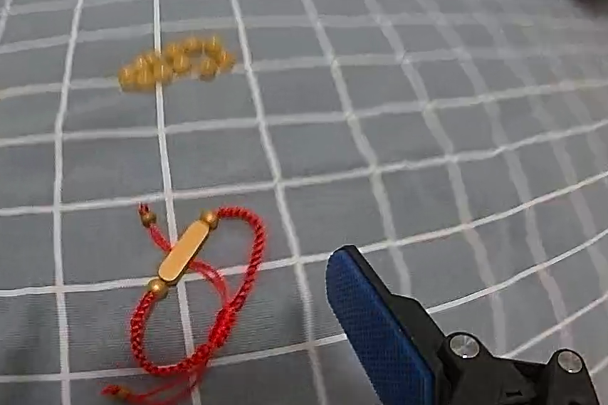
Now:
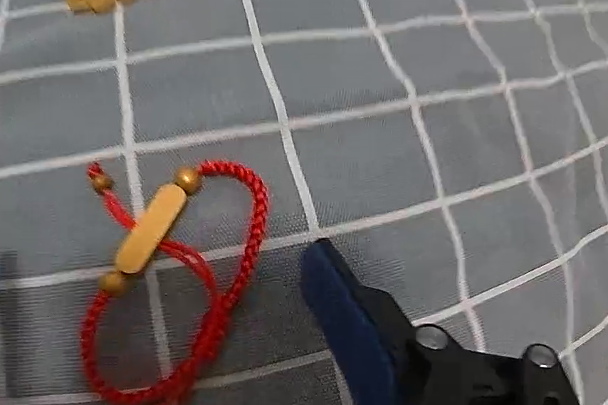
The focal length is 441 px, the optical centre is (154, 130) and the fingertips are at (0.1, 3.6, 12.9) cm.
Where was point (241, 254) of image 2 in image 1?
[245, 271]
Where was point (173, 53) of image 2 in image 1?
[200, 127]
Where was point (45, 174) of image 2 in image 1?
[103, 210]
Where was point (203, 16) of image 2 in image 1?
[222, 100]
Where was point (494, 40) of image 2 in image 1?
[447, 122]
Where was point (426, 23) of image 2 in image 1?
[392, 110]
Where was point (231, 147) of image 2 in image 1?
[239, 198]
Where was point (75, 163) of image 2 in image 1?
[127, 203]
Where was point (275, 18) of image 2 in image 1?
[276, 104]
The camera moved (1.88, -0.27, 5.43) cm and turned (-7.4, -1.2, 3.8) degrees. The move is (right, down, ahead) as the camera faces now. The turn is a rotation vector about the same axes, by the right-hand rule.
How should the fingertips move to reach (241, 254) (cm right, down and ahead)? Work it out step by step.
Match in image 1: (245, 271)
Lens distortion: too large to triangulate
Depth ≈ 12.1 cm
Right of the camera = (x - centre x) × depth / focal length = (241 - 154) × 12.1 / 441 = 2.4 cm
Down from the camera = (y - centre y) × depth / focal length = (254 - 130) × 12.1 / 441 = 3.4 cm
From the fingertips = (right, down, depth) - fingertips = (2.4, 3.4, 12.1) - (0.1, 3.6, 12.9) = (2.3, -0.2, -0.8) cm
If I closed now, would that point be between the fingertips? maybe
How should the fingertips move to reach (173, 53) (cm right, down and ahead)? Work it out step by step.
Match in image 1: (200, 127)
Lens distortion: small
Corrected for the turn = (200, 127) rotated by (7.4, 1.2, -3.8) degrees = (208, 66)
Shift in x = 208 - 173 = 35 px
Pixels from centre = 208 - 154 = 54 px
Depth = (focal length × move right - pixels from centre × move ahead) / shift = (441 × 1.88 - 54 × 5.43) / 35 = (829.08 - 293.22) / 35 = 535.86 / 35 = 15.3 cm
Right of the camera = (x - centre x) × depth / focal length = (173 - 154) × 15.3 / 441 = 0.7 cm
Down from the camera = (y - centre y) × depth / focal length = (53 - 130) × 15.3 / 441 = -2.7 cm
From the fingertips = (right, down, depth) - fingertips = (0.7, -2.7, 15.3) - (0.1, 3.6, 12.9) = (0.6, -6.3, 2.4) cm
If I closed now, would that point be between the fingertips? no
